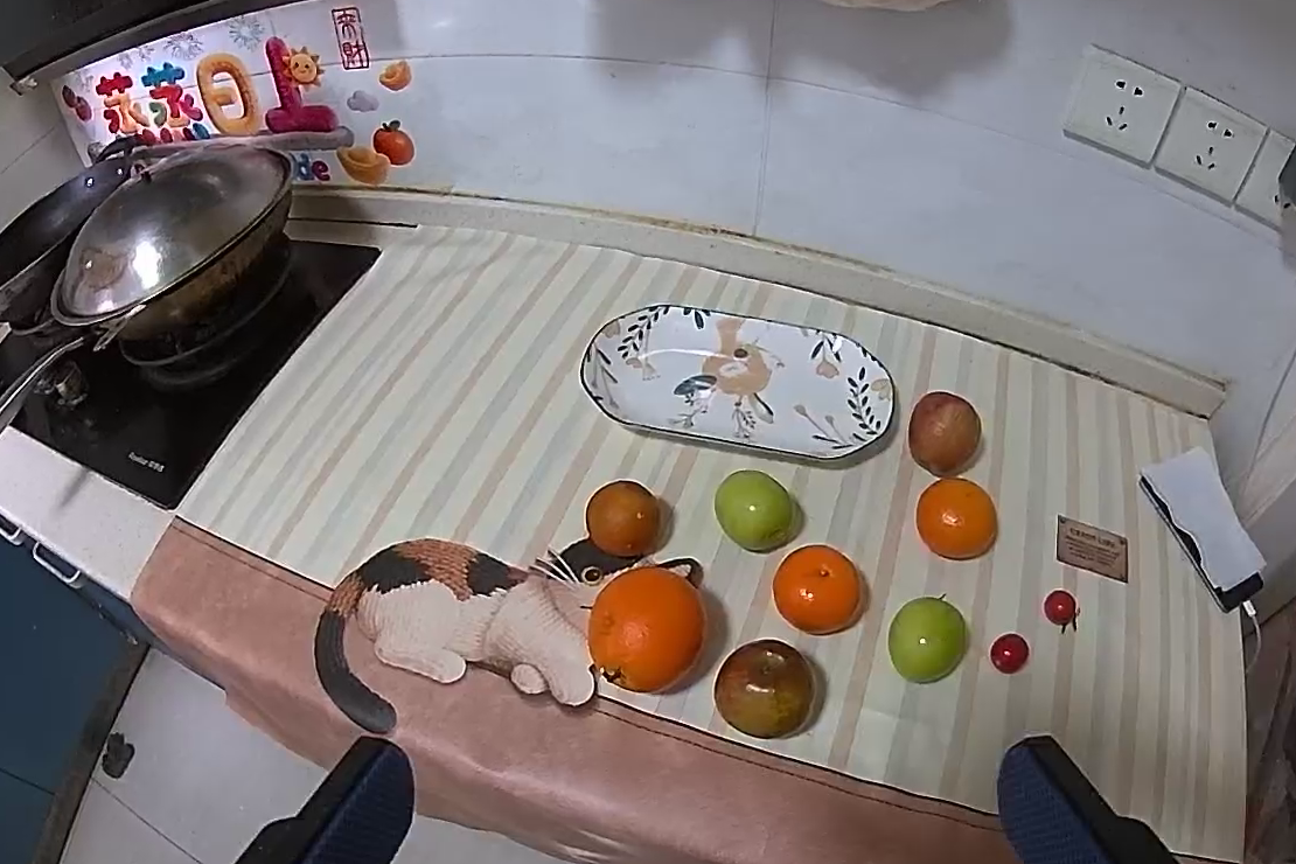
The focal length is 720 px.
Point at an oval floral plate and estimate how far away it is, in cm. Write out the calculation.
Location: (674, 369)
Opposite edges: (585, 353), (894, 408)
Apparent size = sqrt((894 - 585)^2 + (408 - 353)^2) = 314 px
Real size: about 27.9 cm
Distance = focal length * real size / apparent size = 720 * 27.9 / 314 = 64.0 cm
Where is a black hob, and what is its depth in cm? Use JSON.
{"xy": [110, 417], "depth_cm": 61.3}
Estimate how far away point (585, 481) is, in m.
0.580
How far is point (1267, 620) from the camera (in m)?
0.634
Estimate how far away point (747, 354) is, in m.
0.655
